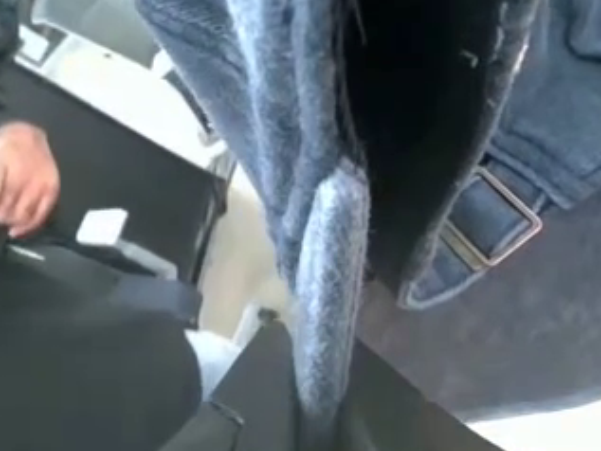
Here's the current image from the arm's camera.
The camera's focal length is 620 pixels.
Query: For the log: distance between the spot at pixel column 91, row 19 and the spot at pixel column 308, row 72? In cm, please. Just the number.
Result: 199.2
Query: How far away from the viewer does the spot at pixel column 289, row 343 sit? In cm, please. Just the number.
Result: 9.5
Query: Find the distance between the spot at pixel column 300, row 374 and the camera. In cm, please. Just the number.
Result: 7.9
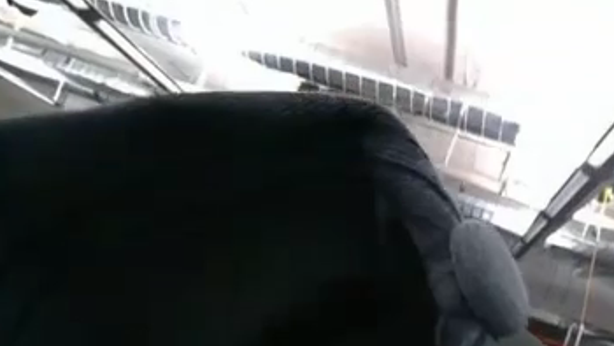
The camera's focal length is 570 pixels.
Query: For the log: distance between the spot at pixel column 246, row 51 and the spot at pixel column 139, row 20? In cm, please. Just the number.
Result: 75.6
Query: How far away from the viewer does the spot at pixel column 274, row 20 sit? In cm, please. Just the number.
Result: 411.6
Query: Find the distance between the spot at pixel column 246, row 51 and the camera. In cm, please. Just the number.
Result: 439.8
